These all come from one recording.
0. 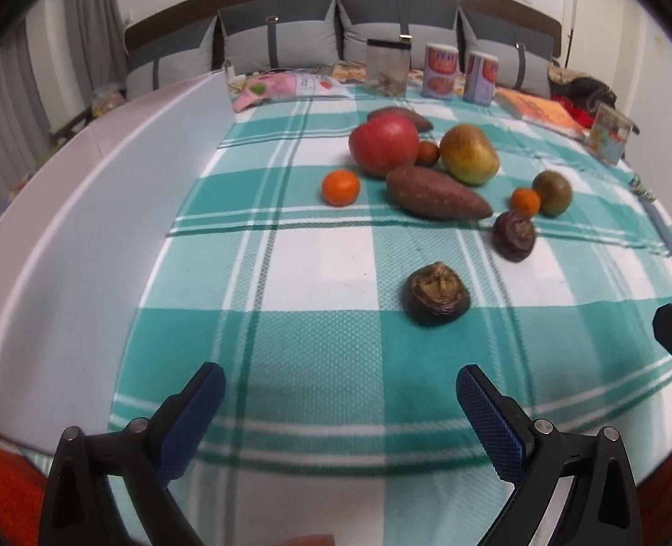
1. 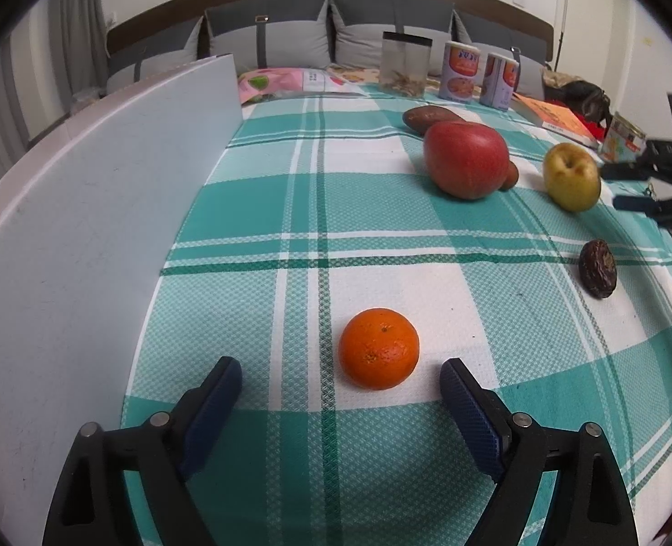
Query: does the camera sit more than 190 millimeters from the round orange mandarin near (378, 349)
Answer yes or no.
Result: no
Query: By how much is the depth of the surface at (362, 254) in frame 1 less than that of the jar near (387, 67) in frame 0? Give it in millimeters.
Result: 254 millimeters
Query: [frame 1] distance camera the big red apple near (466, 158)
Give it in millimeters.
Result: around 164 millimeters
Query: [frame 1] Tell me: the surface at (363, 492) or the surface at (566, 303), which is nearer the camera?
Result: the surface at (363, 492)
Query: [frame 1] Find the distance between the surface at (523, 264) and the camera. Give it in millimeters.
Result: around 154 millimeters
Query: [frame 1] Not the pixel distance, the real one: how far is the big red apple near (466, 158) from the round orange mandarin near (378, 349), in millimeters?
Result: around 144 millimeters
